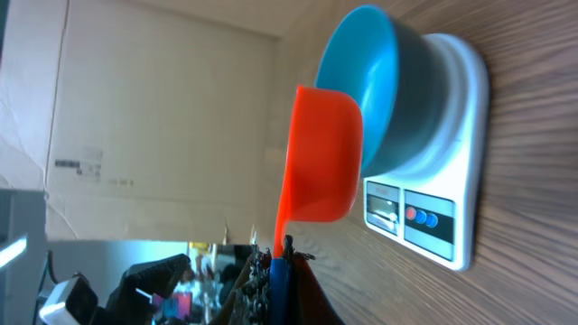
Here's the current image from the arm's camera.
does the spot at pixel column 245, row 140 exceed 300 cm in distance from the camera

no

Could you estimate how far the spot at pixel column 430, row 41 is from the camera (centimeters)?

Maybe 26.0 cm.

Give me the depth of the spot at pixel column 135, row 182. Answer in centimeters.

96.7 cm.

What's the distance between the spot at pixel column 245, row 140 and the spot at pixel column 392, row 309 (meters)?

About 0.808 m, straight-line.

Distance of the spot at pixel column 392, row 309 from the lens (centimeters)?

34.3 cm or so.

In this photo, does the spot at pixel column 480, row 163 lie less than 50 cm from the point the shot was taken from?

yes

